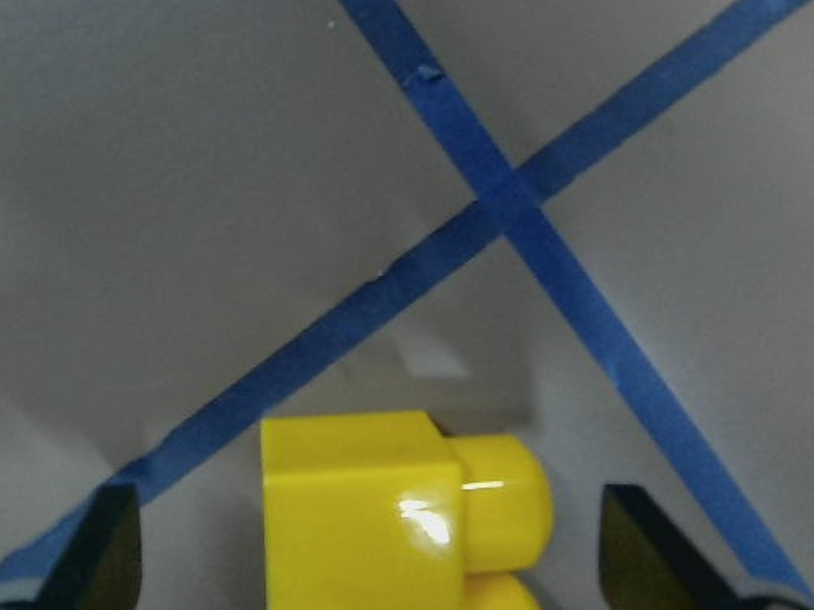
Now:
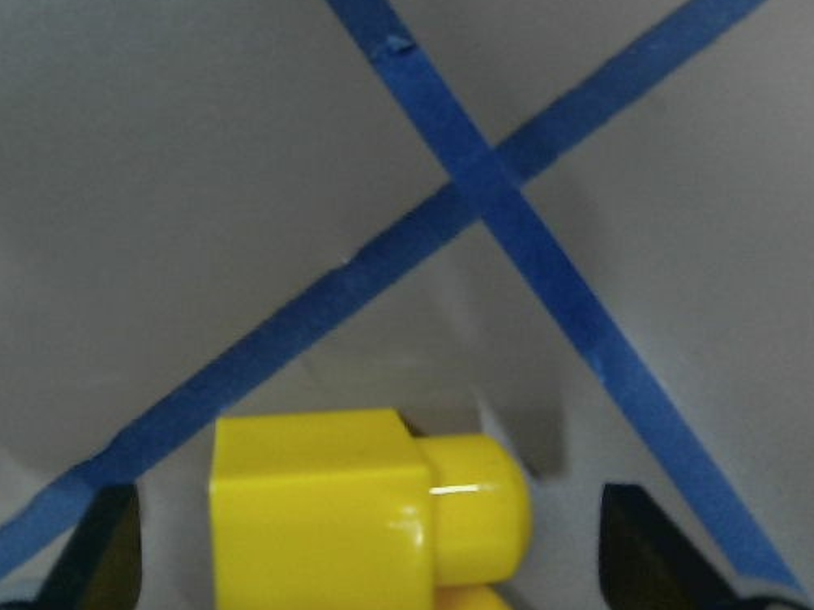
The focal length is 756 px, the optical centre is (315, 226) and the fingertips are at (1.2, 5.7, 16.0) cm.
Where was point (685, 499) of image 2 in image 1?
[695, 497]
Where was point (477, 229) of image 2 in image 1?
[501, 244]
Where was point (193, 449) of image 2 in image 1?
[240, 447]
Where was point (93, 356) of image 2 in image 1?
[147, 361]
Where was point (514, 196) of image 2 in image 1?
[535, 214]
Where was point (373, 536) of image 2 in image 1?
[410, 527]
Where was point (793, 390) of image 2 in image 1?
[794, 394]
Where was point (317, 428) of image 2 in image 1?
[355, 428]
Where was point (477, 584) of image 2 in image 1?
[501, 571]
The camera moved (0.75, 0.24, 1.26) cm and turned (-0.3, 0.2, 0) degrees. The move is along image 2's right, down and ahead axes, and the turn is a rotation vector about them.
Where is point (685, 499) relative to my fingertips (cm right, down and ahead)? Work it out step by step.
Match in image 1: (695, 497)
Lens distortion: small
Without the rotation = (695, 497) rotated by (0.3, -0.2, 0) degrees = (691, 492)
Shift in y = 492 - 499 = -7 px, too small to triangulate
Estimated depth: about 16.7 cm
Right of the camera = (x - centre x) * depth / focal length = (685 - 315) * 16.7 / 756 = 8.2 cm
Down from the camera = (y - centre y) * depth / focal length = (499 - 226) * 16.7 / 756 = 6.0 cm
Offset = (right, down, depth) - fingertips = (8.2, 6.0, 16.7) - (1.2, 5.7, 16.0) = (7.0, 0.3, 0.7) cm
If I closed now, would that point be between the fingertips? no
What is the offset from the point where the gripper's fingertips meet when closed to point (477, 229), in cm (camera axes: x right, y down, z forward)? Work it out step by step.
Match in image 1: (501, 244)
Lens distortion: small
Without the rotation = (501, 244) rotated by (0.3, -0.2, 0) degrees = (498, 240)
Shift in x = 498 - 477 = 21 px
Pixels from centre = 498 - 315 = 183 px
Depth = (focal length * move right - pixels from centre * move ahead) / shift = (756 * 0.75 - 183 * 1.26) / 21 = (567 - 230.58) / 21 = 336.42 / 21 = 16.0 cm
Right of the camera = (x - centre x) * depth / focal length = (477 - 315) * 16.0 / 756 = 3.4 cm
Down from the camera = (y - centre y) * depth / focal length = (229 - 226) * 16.0 / 756 = 0.1 cm
Offset = (right, down, depth) - fingertips = (3.4, 0.1, 16.0) - (1.2, 5.7, 16.0) = (2.2, -5.6, 0.0) cm
If I closed now, would that point be between the fingertips? no
